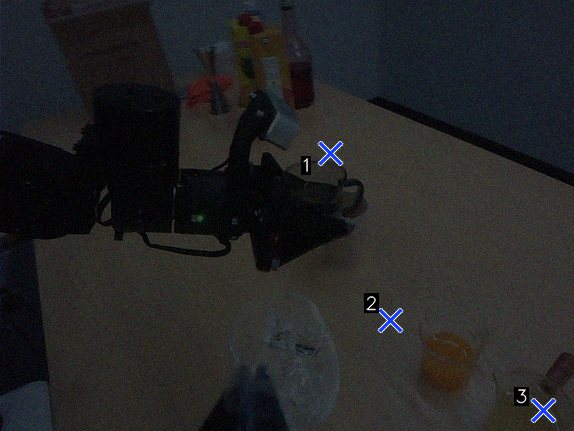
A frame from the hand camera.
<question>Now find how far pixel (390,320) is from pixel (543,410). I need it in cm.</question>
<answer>17.9</answer>
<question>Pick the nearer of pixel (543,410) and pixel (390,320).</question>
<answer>pixel (543,410)</answer>
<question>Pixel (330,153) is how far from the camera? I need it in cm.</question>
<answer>85.6</answer>
